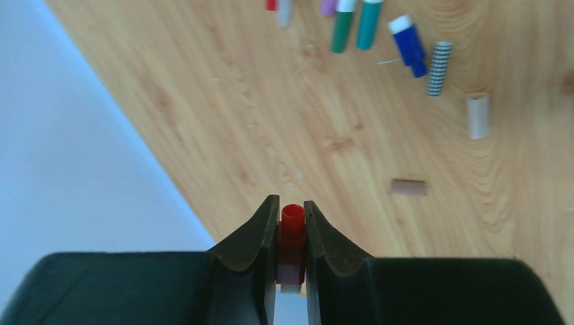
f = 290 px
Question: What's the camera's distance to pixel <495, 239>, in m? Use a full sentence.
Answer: In camera coordinates, pixel <495, 239> has a depth of 0.253 metres.

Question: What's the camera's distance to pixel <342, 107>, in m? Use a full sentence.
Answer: In camera coordinates, pixel <342, 107> has a depth of 0.260 metres.

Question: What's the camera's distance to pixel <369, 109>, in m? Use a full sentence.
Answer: In camera coordinates, pixel <369, 109> has a depth of 0.246 metres.

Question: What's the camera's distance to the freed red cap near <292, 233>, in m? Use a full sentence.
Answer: In camera coordinates, the freed red cap near <292, 233> has a depth of 0.113 metres.

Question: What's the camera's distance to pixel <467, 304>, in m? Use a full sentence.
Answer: In camera coordinates, pixel <467, 304> has a depth of 0.031 metres.

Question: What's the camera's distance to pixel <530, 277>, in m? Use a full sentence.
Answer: In camera coordinates, pixel <530, 277> has a depth of 0.033 metres.

